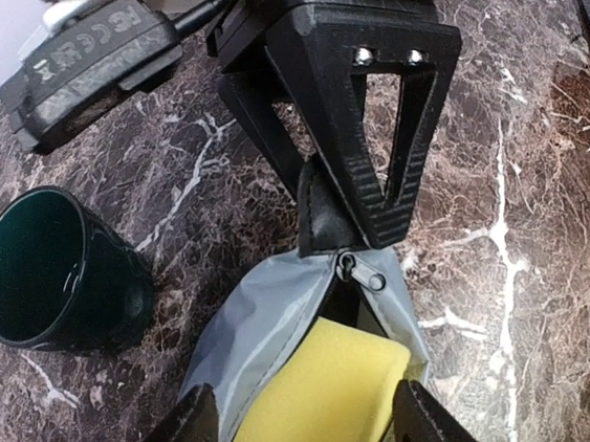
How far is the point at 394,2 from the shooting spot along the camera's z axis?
97 mm

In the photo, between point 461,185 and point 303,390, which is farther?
point 461,185

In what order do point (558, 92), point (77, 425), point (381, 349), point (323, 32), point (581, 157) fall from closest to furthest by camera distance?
point (323, 32), point (381, 349), point (77, 425), point (581, 157), point (558, 92)

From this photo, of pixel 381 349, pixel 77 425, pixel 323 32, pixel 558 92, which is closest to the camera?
pixel 323 32

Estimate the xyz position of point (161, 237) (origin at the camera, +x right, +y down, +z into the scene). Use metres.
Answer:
(-0.093, 0.012, 0.240)

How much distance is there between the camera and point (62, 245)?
0.203m

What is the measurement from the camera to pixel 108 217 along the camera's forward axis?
25.2 cm

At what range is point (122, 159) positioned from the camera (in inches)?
10.73

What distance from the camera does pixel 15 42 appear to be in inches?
14.70

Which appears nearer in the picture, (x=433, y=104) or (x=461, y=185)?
(x=433, y=104)

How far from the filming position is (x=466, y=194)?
0.745ft

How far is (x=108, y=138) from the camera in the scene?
28.5cm

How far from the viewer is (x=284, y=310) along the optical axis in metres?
0.123

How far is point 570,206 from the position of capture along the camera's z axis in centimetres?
21.3

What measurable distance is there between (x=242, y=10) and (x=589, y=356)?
0.274 m

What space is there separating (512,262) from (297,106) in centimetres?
18.5

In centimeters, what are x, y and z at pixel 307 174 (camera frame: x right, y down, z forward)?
(0.4, -1.6, 12.3)

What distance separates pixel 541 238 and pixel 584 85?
0.192 metres

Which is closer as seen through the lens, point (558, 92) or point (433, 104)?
point (433, 104)

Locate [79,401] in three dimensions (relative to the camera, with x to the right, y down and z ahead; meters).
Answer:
(-0.149, 0.126, 0.197)

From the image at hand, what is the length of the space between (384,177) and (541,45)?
0.250 m

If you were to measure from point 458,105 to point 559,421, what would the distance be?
243 mm

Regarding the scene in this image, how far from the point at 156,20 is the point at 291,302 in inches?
3.90
